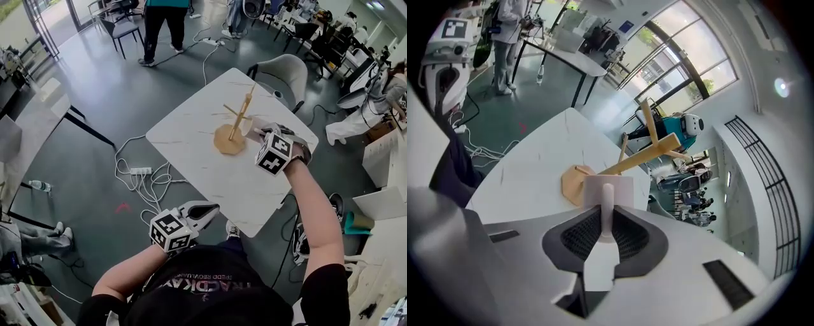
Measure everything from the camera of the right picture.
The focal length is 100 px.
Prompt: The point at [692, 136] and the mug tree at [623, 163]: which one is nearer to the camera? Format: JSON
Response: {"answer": "mug tree at [623, 163]"}

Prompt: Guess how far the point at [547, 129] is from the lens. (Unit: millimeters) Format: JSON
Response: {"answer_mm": 349}

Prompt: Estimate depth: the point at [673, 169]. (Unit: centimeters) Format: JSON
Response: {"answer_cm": 363.8}

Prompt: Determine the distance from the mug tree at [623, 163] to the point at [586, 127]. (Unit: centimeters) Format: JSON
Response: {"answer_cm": 37.1}

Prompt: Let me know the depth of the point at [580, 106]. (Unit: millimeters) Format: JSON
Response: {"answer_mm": 1603}

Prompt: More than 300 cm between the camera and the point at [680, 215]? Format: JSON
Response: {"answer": false}

